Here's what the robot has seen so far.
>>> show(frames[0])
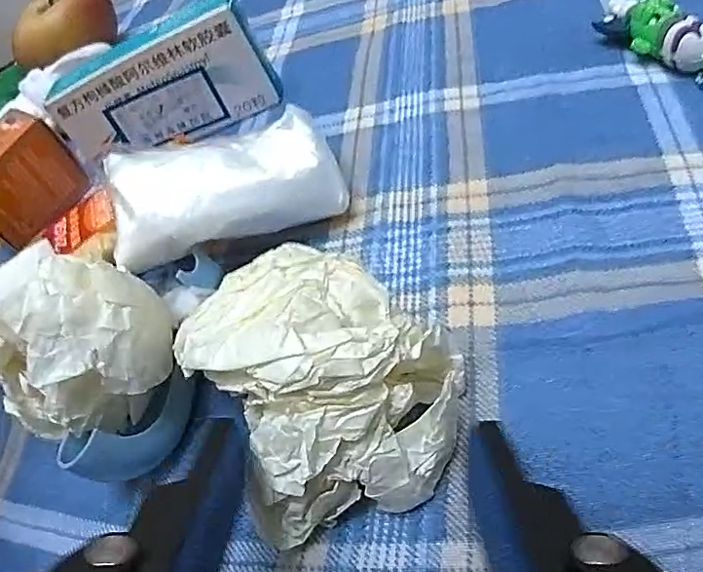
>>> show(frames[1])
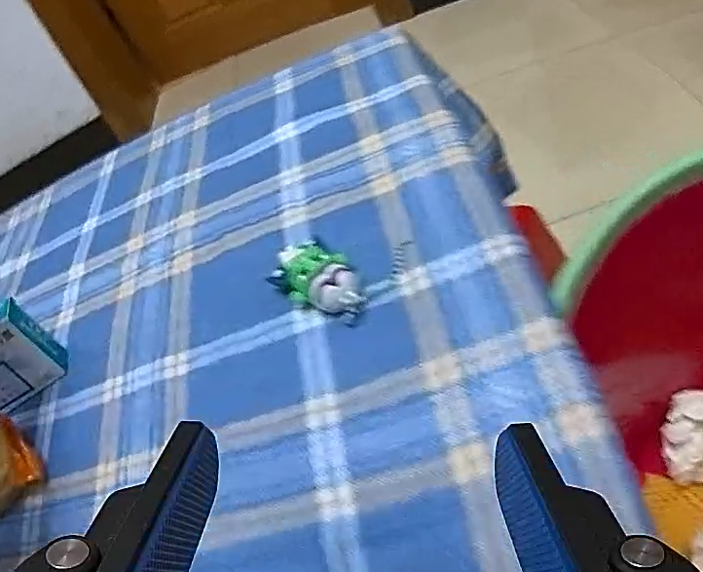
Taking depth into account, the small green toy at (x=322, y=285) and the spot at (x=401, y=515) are 0.099 m apart.
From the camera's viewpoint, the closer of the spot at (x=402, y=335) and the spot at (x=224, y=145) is the spot at (x=402, y=335).
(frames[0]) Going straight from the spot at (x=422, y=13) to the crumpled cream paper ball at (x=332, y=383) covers 0.193 m.
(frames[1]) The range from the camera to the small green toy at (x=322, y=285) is 0.244 m.
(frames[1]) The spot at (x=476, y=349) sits 0.216 m from the camera.
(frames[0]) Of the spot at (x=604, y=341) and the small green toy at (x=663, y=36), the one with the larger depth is the small green toy at (x=663, y=36).
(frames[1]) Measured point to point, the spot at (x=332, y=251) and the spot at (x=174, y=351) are 0.087 m apart.
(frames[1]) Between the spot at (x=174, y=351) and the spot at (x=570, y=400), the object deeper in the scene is the spot at (x=174, y=351).
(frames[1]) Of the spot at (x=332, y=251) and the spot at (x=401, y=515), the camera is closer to the spot at (x=401, y=515).
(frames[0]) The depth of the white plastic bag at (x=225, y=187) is 0.164 m.
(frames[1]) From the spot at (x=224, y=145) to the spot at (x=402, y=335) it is 0.213 m.
